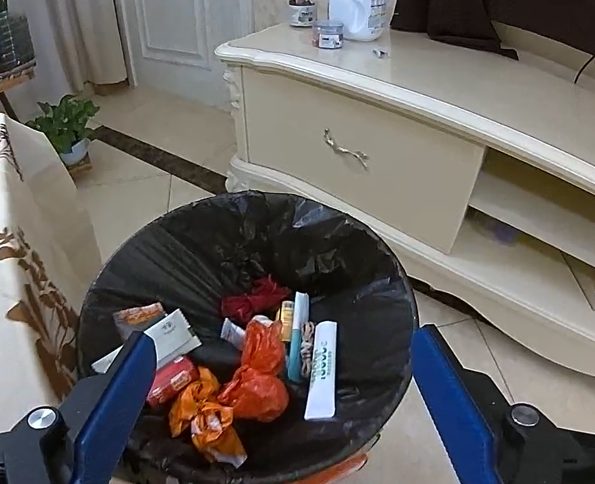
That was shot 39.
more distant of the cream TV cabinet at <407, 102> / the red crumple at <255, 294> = the cream TV cabinet
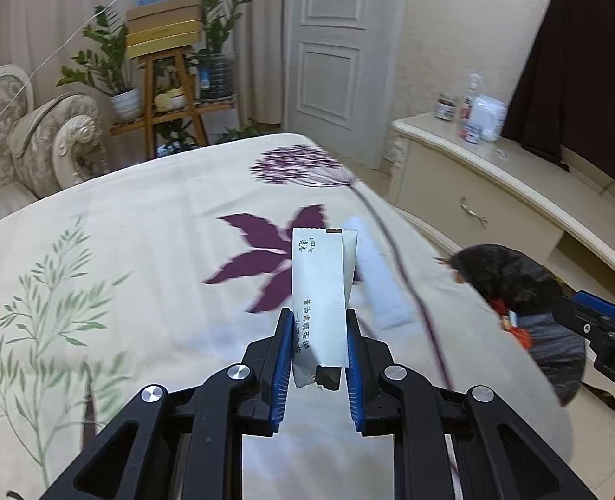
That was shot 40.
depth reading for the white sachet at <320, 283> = 13 cm
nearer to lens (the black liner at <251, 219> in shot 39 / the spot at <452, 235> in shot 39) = the black liner at <251, 219> in shot 39
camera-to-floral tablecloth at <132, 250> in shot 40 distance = 23 cm
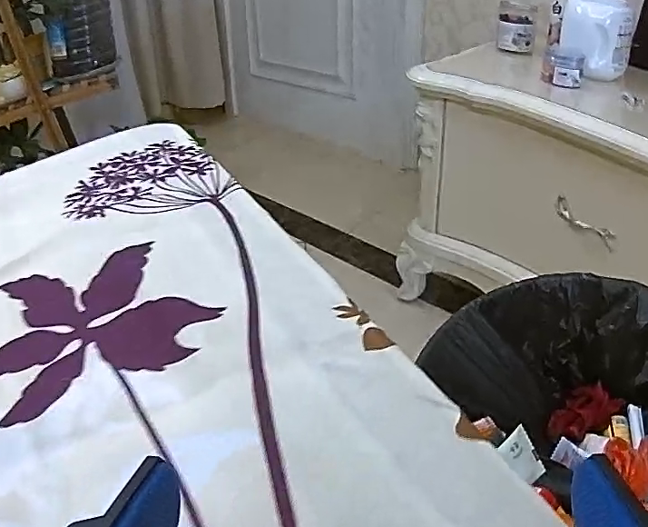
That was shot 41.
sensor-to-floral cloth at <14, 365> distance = 23 cm
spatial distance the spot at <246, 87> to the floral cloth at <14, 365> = 204 cm
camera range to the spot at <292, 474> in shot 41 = 18 cm
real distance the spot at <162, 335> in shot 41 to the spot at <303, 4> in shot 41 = 174 cm
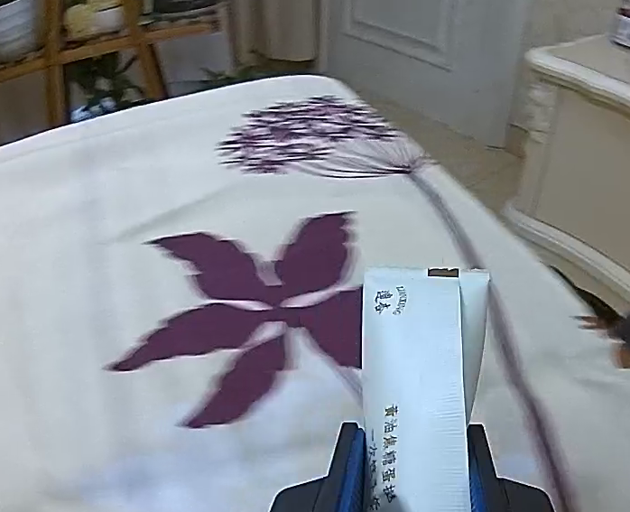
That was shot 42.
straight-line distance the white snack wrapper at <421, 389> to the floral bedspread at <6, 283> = 22 cm
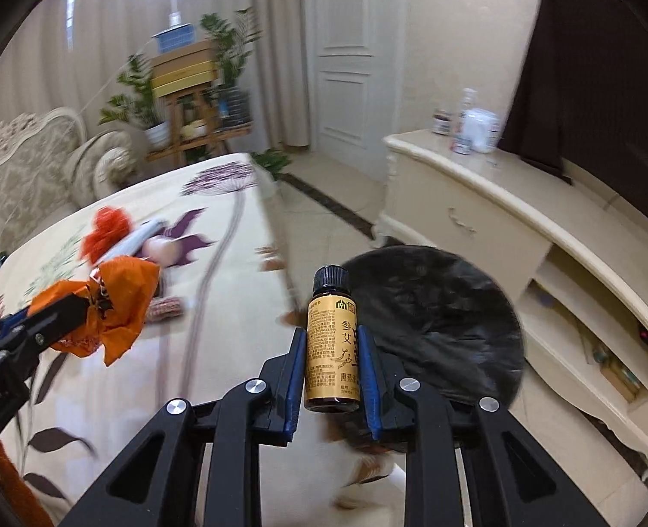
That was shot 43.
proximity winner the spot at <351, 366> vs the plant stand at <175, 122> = the spot at <351, 366>
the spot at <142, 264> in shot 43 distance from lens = 12 cm
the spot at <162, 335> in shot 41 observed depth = 24 cm
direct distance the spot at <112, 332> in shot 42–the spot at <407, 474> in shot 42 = 15 cm
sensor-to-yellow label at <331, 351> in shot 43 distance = 10 cm
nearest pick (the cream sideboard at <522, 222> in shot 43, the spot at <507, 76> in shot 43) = the cream sideboard at <522, 222> in shot 43
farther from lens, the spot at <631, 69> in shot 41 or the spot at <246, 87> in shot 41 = the spot at <246, 87> in shot 41
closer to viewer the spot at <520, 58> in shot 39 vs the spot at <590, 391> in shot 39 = the spot at <590, 391> in shot 39
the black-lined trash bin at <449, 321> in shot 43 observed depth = 35 cm
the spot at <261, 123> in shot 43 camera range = 179 cm
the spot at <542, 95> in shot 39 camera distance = 72 cm
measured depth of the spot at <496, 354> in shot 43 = 26 cm
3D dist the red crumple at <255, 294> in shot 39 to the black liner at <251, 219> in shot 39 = 7 cm
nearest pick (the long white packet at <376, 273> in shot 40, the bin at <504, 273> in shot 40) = the long white packet
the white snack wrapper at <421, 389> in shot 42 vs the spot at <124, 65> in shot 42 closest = the white snack wrapper at <421, 389> in shot 42
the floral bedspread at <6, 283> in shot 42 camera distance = 25 cm
